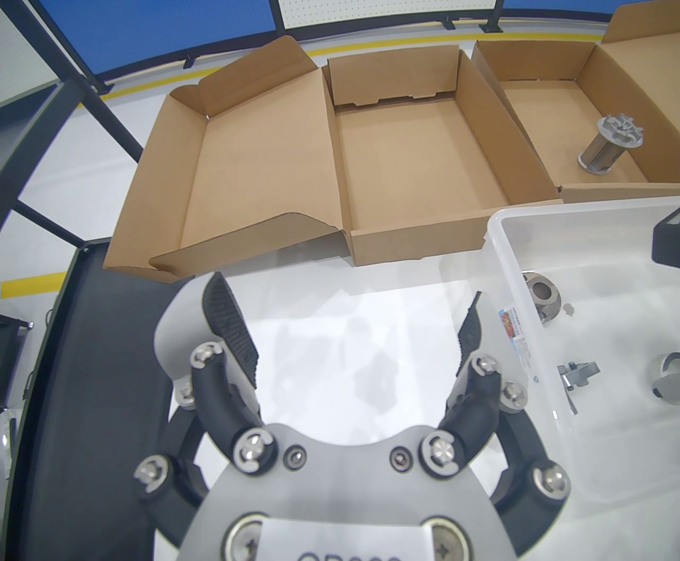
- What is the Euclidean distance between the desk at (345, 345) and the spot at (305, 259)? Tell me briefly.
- That's roughly 11.1 cm.
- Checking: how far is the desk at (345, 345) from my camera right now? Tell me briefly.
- I'd estimate 26.0 cm.
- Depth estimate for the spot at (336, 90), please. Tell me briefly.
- Roughly 36.7 cm from the viewpoint.
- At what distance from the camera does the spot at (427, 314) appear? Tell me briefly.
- About 26.3 cm from the camera.
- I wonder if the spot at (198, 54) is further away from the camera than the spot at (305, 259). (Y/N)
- Y
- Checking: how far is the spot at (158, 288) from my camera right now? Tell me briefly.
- I'd estimate 47.5 cm.
